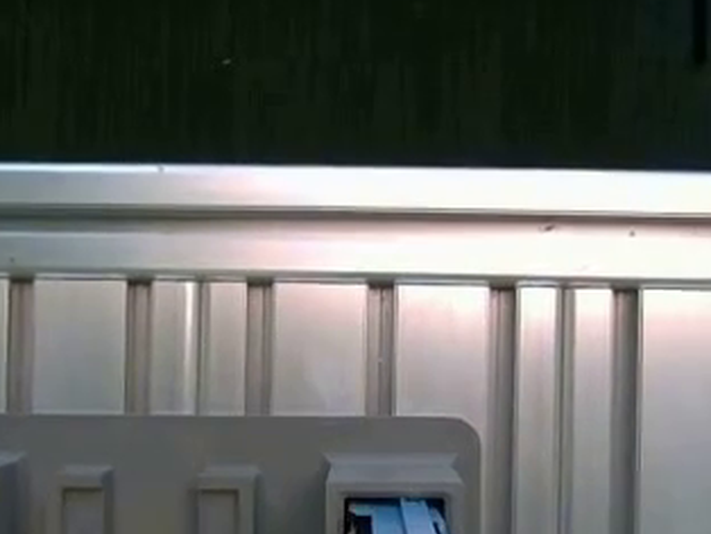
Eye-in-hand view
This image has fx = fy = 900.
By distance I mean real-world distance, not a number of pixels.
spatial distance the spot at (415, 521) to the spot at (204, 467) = 8.6 centimetres
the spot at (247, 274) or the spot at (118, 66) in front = the spot at (247, 274)
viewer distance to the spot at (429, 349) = 29.1 centimetres
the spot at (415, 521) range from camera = 21.9 centimetres
